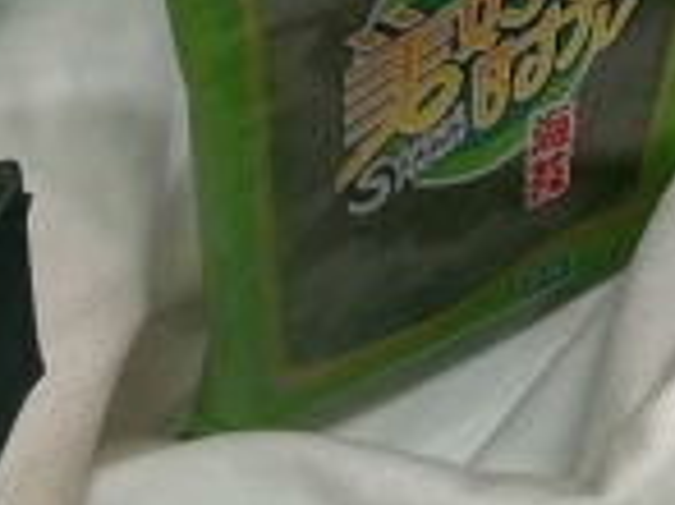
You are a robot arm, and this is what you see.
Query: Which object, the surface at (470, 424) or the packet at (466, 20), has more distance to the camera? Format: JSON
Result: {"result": "surface at (470, 424)"}
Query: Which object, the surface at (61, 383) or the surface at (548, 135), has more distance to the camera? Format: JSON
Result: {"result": "surface at (548, 135)"}
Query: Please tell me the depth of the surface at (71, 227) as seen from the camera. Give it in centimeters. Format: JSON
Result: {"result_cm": 15.6}
